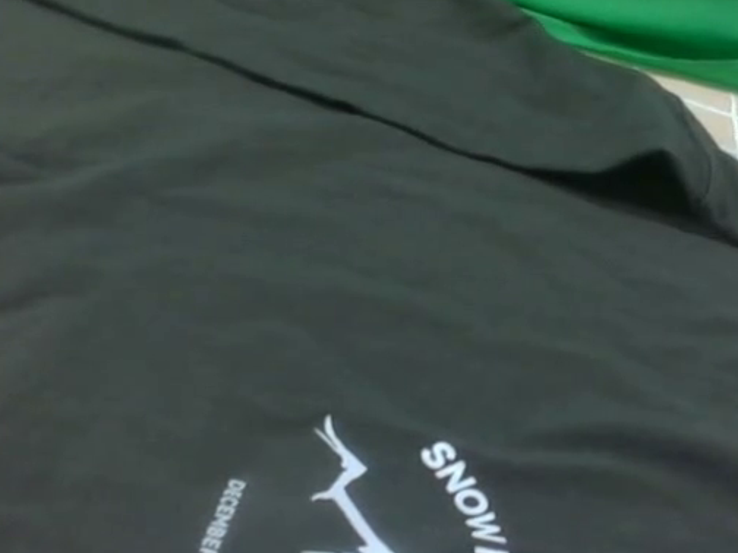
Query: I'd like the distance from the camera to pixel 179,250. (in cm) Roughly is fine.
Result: Looks like 42 cm.
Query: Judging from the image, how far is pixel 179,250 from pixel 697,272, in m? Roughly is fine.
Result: Just about 0.19 m.
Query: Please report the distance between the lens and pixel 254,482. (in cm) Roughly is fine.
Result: 34 cm.
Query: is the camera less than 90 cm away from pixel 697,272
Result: yep
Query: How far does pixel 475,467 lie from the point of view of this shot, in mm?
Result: About 361 mm from the camera.
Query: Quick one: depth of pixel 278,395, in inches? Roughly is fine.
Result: Approximately 15 in.
